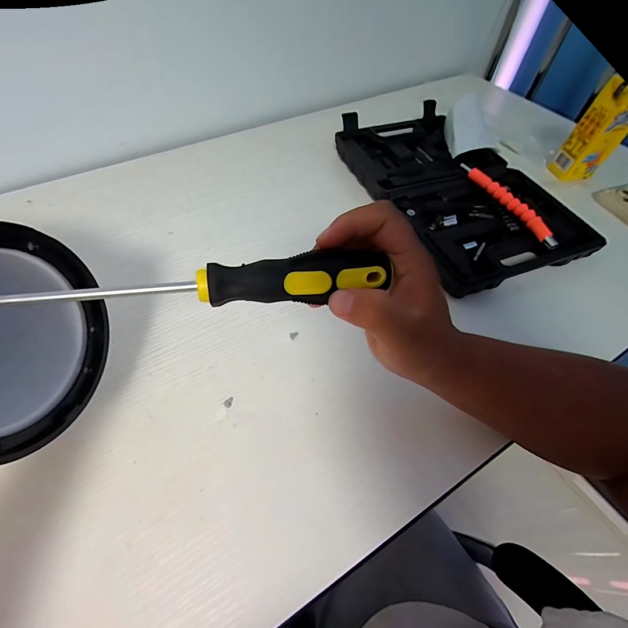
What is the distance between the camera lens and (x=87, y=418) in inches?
11.39

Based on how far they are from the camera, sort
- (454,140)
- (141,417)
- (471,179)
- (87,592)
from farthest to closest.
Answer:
(454,140) → (471,179) → (141,417) → (87,592)

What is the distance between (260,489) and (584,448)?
0.246 meters

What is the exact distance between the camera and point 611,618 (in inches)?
7.61

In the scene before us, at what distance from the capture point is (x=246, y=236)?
1.363ft

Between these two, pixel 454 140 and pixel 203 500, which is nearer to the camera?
pixel 203 500

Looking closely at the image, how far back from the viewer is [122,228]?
434 mm

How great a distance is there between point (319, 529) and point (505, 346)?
19.5 cm

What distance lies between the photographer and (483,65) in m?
0.807

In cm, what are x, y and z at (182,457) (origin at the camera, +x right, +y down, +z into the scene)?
(-10.9, 11.8, 27.4)

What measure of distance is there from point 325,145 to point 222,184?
0.552 feet

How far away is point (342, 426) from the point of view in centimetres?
29.0

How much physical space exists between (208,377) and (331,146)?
401mm

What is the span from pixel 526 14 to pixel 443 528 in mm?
1047

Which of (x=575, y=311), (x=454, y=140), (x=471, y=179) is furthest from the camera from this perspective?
(x=575, y=311)

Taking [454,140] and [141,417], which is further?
[454,140]

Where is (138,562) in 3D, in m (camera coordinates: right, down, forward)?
(-0.123, 0.174, 0.234)

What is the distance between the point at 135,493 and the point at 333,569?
160 mm

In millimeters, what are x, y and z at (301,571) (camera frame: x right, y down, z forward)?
(-9, 182, 235)

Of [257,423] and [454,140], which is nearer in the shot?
[257,423]

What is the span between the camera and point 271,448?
279 mm

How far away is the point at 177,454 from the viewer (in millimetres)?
275

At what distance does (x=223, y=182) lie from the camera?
19.51 inches
